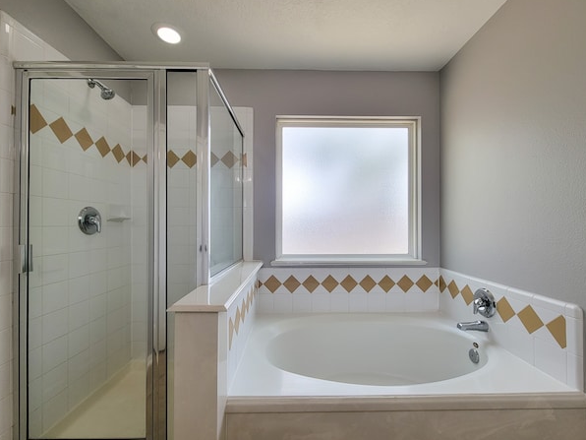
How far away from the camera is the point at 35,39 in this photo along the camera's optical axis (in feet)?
4.08

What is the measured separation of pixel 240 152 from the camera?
188cm

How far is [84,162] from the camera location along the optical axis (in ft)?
4.78

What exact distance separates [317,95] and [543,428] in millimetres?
2005

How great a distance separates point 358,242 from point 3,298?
1867mm

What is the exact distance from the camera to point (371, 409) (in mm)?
941

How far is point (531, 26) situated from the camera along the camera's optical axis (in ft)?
3.83

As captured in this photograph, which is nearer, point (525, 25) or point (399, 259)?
point (525, 25)

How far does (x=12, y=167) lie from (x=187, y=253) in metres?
0.80

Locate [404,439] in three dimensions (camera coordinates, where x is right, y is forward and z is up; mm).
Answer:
(387, 933, -759)

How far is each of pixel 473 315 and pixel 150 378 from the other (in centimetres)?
170

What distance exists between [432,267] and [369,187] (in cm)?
72

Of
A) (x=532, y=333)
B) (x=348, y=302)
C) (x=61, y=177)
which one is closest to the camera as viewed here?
(x=532, y=333)

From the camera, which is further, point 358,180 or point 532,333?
point 358,180

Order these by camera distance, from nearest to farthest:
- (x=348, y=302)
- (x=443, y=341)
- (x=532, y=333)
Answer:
(x=532, y=333) < (x=443, y=341) < (x=348, y=302)

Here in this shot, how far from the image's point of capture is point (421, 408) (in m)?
0.94

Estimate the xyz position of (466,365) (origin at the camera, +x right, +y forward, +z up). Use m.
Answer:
(0.95, 1.47, -0.80)

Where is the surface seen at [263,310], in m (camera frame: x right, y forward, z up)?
(-0.20, 1.91, -0.63)

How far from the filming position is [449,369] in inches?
61.2

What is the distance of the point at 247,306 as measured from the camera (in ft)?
4.88

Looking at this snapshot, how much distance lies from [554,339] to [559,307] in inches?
5.5

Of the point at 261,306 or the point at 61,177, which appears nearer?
the point at 61,177

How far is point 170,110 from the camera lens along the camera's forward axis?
1.23 meters
